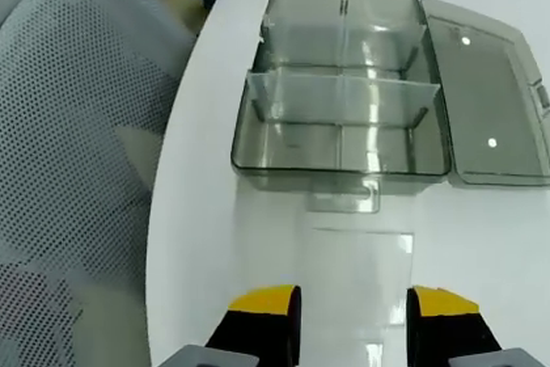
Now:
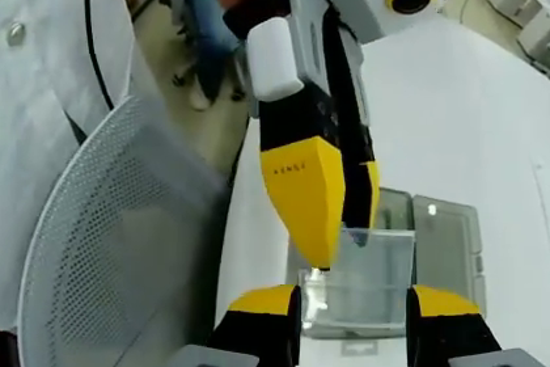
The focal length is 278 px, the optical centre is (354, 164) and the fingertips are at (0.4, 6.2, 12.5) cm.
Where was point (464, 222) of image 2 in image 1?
[508, 47]
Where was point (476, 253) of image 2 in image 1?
[534, 84]
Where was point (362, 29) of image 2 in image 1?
out of view
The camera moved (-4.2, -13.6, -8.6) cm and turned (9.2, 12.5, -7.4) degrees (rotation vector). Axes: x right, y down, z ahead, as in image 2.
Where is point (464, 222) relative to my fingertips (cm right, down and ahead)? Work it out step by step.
Same point in image 1: (508, 47)
Lens distortion: too large to triangulate
Estimated depth ≈ 34.7 cm
Right of the camera ≈ 14.7 cm
Down from the camera ≈ 7.7 cm
From the fingertips = (right, down, depth) - fingertips = (14.7, 7.7, 34.7) - (0.4, 6.2, 12.5) = (14.3, 1.5, 22.2) cm
Between the fingers? no
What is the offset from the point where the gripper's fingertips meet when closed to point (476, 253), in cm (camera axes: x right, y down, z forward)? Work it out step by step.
Same point in image 1: (534, 84)
Lens distortion: too large to triangulate
Estimated depth ≈ 32.8 cm
Right of the camera ≈ 16.0 cm
Down from the camera ≈ 11.7 cm
From the fingertips = (right, down, depth) - fingertips = (16.0, 11.7, 32.8) - (0.4, 6.2, 12.5) = (15.6, 5.5, 20.3) cm
Between the fingers? no
